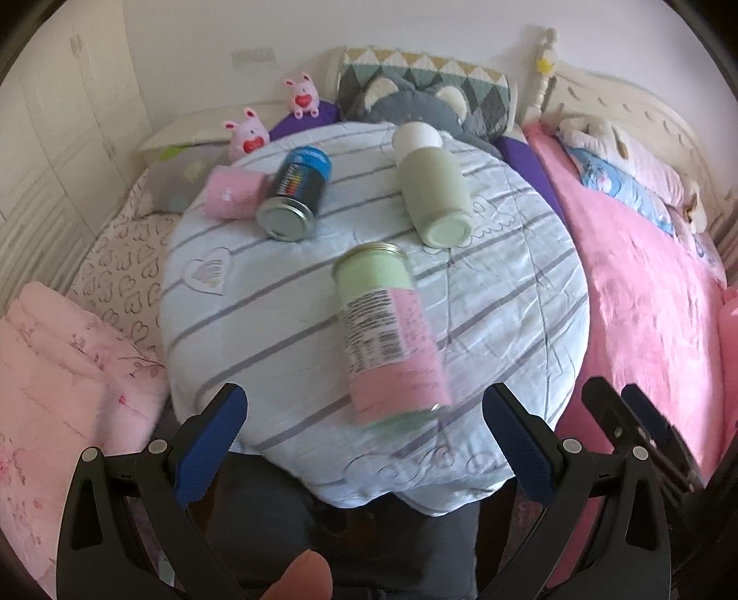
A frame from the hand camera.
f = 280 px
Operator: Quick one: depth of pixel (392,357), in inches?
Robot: about 6.6 in
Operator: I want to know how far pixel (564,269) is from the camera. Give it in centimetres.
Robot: about 29.2 cm
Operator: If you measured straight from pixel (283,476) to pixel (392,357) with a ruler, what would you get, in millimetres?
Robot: about 312 mm
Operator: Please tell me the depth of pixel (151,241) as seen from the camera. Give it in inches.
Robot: about 34.3 in
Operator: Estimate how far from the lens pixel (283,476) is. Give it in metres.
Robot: about 0.347 m
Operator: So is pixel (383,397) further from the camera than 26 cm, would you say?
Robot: nope
